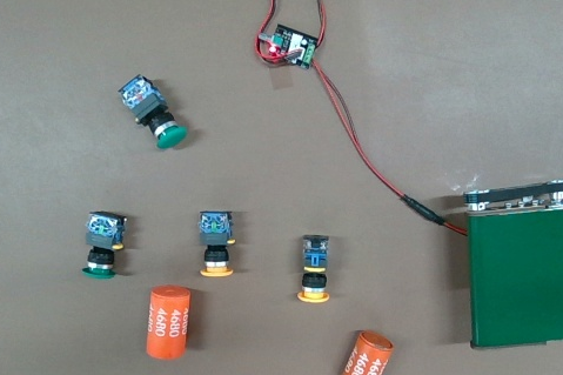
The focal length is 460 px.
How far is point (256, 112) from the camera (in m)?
0.54
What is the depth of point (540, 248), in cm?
49.2
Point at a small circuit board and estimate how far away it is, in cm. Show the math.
Location: (289, 39)
Opposite edges: (273, 39), (312, 54)
Size in the image = sqrt((312 - 273)**2 + (54 - 39)**2) = 42 px
Actual size ~ 4.8 cm
Depth = focal length * actual size / size in the image = 460 * 4.8 / 42 = 52.6 cm
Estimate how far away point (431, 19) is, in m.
0.51
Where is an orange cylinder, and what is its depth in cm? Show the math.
Location: (373, 349)
Opposite edges: (348, 360), (381, 374)
Size in the image = sqrt((381 - 348)**2 + (374 - 360)**2) = 36 px
Actual size ~ 4.2 cm
Depth = focal length * actual size / size in the image = 460 * 4.2 / 36 = 53.7 cm
